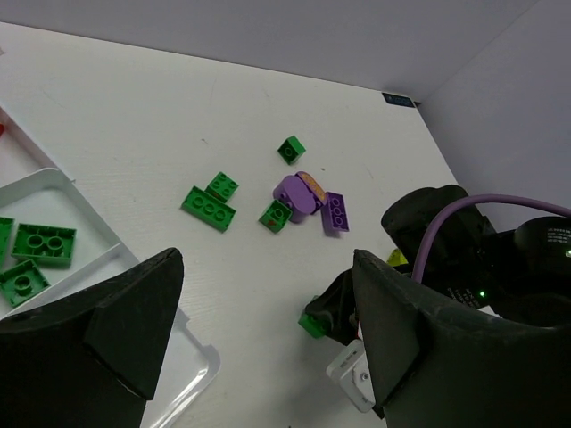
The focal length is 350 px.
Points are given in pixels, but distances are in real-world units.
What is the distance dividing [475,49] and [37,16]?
836 mm

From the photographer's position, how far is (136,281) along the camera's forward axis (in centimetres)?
10.4

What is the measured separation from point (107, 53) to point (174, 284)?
0.48m

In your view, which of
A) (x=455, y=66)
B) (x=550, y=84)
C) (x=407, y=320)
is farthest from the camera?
(x=455, y=66)

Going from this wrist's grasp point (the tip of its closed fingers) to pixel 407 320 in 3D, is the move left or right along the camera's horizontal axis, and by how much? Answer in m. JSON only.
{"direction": "right", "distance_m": 0.036}

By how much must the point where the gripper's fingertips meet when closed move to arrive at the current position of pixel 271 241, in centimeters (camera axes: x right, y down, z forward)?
(-0.4, 1.6, 33.0)

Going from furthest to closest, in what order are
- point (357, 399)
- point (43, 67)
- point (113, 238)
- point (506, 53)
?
point (506, 53), point (43, 67), point (113, 238), point (357, 399)

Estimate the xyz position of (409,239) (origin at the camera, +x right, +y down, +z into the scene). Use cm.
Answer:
(11.0, 1.9, 29.6)

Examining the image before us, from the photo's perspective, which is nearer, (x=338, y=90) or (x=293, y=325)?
(x=293, y=325)

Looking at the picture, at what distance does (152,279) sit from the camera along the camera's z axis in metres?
0.11

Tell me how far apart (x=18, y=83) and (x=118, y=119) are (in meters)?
0.11

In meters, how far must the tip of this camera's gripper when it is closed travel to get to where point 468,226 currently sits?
0.22

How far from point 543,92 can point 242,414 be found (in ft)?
2.65

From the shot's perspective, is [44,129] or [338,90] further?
[338,90]

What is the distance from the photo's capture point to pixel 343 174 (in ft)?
2.02

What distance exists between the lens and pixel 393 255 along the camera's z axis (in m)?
0.56

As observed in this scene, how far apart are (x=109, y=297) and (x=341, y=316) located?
0.28 meters

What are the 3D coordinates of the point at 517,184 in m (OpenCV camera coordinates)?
(0.515, -0.072, 0.750)

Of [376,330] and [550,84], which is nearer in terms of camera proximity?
[376,330]

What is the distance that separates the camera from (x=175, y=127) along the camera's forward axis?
1.598ft

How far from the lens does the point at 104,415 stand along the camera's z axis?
0.09 m

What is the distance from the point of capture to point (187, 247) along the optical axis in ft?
1.37

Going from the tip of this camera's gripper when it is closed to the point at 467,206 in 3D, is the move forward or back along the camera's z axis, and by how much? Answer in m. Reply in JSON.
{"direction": "forward", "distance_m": 0.142}

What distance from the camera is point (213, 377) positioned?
351 millimetres

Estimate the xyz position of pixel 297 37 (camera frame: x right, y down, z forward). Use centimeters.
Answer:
(3.2, -31.1, 60.0)

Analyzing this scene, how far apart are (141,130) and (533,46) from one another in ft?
2.56

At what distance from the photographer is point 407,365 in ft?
0.28
